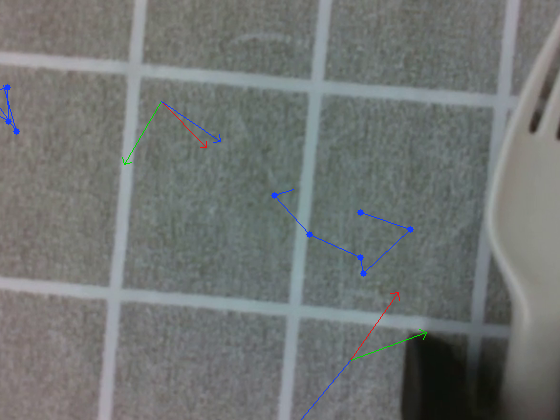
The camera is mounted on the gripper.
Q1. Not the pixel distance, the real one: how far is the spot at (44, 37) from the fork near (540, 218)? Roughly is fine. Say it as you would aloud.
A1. One hundred fourteen millimetres.

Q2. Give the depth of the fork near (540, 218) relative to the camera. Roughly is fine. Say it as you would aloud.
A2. One hundred twenty-one millimetres.

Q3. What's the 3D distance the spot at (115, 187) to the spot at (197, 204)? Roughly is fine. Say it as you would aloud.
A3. Nineteen millimetres.

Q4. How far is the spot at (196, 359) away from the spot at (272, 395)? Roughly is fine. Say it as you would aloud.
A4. Nineteen millimetres.

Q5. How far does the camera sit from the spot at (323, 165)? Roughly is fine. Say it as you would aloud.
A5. One hundred thirty millimetres.

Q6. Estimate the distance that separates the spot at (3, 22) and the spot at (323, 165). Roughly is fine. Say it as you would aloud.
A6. Seventy-eight millimetres.

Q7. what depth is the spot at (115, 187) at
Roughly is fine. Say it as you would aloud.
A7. One hundred thirty-three millimetres.

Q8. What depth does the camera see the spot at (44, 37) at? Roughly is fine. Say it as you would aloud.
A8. One hundred thirty-one millimetres.

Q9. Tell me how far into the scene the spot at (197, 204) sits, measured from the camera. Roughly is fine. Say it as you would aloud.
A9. One hundred thirty-one millimetres.

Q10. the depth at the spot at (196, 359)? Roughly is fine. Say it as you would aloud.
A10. One hundred thirty-three millimetres.

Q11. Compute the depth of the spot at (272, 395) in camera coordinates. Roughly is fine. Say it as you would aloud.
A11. One hundred thirty-three millimetres.

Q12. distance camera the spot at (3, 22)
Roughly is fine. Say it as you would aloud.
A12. One hundred thirty-one millimetres.

